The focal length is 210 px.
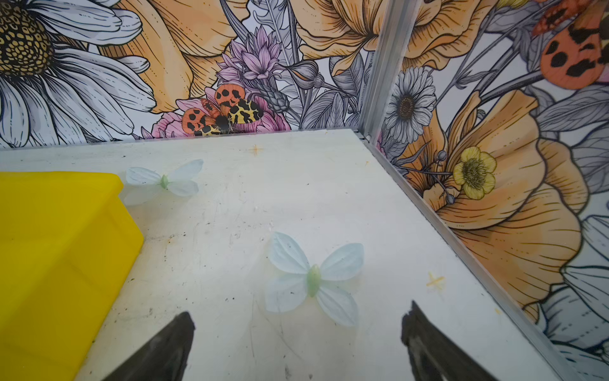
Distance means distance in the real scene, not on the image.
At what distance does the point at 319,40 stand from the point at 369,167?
0.221m

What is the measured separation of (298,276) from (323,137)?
0.262m

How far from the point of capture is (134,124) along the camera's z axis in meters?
0.376

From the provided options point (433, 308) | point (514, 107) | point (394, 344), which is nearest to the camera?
point (394, 344)

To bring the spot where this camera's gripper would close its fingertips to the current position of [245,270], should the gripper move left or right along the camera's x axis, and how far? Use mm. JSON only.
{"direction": "left", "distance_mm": 51}

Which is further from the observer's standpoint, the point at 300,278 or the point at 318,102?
the point at 318,102

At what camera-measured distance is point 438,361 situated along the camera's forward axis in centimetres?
6.8

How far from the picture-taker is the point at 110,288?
0.573 ft

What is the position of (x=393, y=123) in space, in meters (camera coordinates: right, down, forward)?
(0.183, -0.136, 0.410)

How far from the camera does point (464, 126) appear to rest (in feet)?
0.927

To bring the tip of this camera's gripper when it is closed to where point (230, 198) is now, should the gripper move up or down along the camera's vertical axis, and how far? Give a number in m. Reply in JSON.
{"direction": "up", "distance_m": 0.051}

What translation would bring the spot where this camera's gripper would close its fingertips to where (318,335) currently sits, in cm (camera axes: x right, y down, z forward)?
(1.7, 5.4, 7.9)

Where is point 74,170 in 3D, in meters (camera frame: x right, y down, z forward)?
(-0.314, -0.038, 0.296)

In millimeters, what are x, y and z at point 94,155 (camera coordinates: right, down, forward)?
(-312, -64, 323)

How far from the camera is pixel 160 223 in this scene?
0.242 m

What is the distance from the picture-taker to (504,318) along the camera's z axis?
0.632 feet

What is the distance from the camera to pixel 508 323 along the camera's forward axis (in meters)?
0.190

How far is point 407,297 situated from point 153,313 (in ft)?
0.741

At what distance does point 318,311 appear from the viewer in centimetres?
18.7

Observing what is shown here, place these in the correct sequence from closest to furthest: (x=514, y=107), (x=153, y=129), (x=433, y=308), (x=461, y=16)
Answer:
1. (x=433, y=308)
2. (x=514, y=107)
3. (x=461, y=16)
4. (x=153, y=129)

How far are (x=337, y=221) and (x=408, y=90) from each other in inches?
10.45

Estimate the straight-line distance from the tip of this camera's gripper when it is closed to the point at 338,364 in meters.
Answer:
0.099

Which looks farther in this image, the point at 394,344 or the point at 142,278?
the point at 142,278

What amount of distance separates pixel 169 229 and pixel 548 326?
426 millimetres

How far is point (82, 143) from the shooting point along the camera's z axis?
1.231ft

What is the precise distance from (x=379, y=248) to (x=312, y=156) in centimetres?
17.9

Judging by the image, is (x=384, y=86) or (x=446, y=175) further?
(x=384, y=86)
